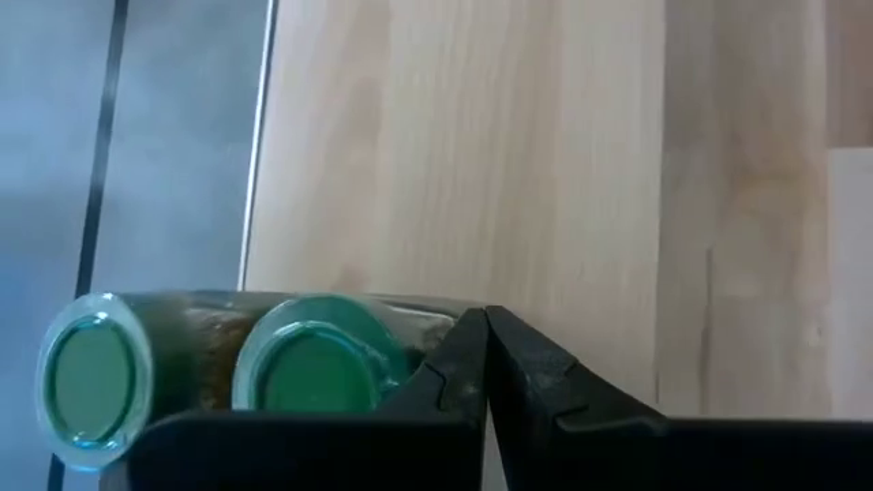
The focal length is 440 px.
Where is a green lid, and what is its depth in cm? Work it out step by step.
Position in the image: (89, 373)
Opposite edges: (89, 318), (89, 442)
Apparent span = 442 - 318 = 124 px
Real span ~ 3.1 cm
Distance from the camera = focal length * real span / apparent span = 440 * 3.1 / 124 = 11.0 cm
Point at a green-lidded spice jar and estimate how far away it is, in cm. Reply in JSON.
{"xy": [141, 349], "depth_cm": 11.2}
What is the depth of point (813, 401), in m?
0.187
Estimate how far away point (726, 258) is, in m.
0.203
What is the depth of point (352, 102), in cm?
22.3
